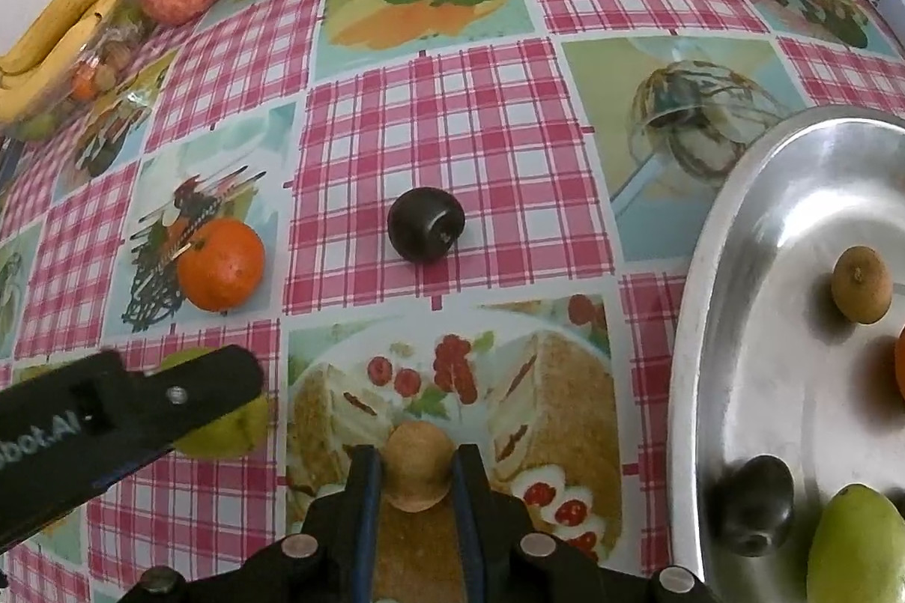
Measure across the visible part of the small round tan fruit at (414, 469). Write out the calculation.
Real size ≈ 2.7 cm
Opposite edges: (409, 512), (421, 421)
Apparent size = √((421 - 409)² + (512 - 421)²) = 92 px
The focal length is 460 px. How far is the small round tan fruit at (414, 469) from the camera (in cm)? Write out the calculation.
Distance = focal length · real size / apparent size = 460 · 2.7 / 92 = 13.5 cm
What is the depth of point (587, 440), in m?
0.131
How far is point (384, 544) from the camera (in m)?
0.140
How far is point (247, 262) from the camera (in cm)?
16.4
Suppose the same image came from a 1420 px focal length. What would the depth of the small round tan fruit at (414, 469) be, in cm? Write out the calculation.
Distance = focal length · real size / apparent size = 1420 · 2.7 / 92 = 41.7 cm
